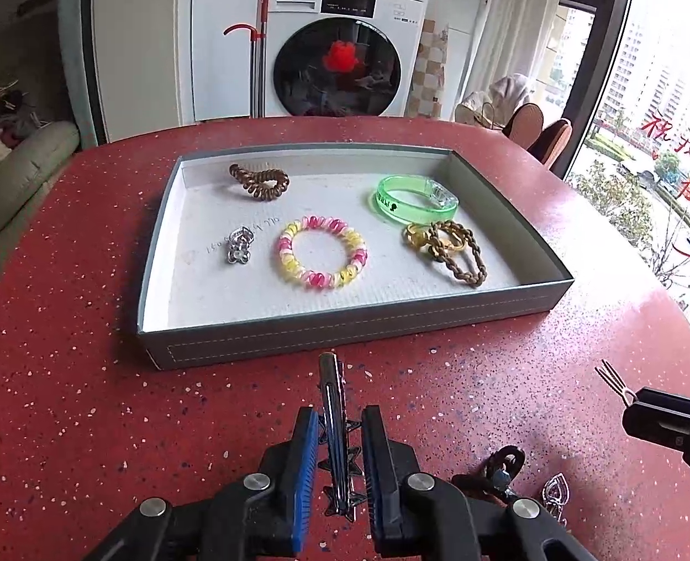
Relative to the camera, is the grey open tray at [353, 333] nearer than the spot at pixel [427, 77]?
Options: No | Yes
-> Yes
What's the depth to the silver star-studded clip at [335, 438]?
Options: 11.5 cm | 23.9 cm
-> 11.5 cm
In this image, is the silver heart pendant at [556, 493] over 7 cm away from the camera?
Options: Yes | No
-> Yes
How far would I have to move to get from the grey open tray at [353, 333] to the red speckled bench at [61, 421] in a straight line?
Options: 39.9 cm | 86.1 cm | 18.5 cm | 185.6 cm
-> 18.5 cm
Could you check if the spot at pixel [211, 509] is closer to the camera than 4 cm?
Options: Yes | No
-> No
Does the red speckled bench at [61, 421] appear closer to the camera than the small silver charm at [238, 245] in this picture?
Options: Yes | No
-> Yes
